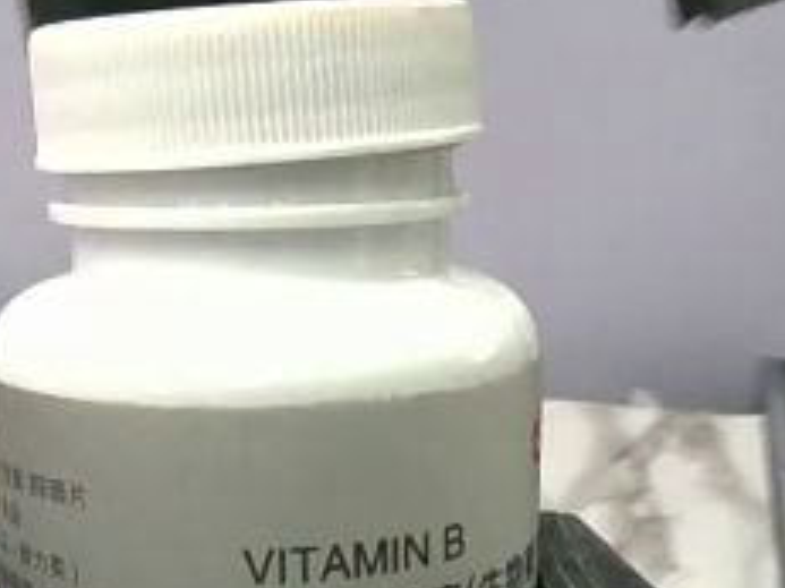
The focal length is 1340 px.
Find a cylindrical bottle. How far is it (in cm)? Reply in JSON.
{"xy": [263, 419], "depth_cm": 9.8}
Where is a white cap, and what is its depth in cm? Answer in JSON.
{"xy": [242, 86], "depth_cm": 9.8}
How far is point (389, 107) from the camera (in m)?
0.10
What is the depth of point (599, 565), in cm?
12.2
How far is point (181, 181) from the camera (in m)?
0.10
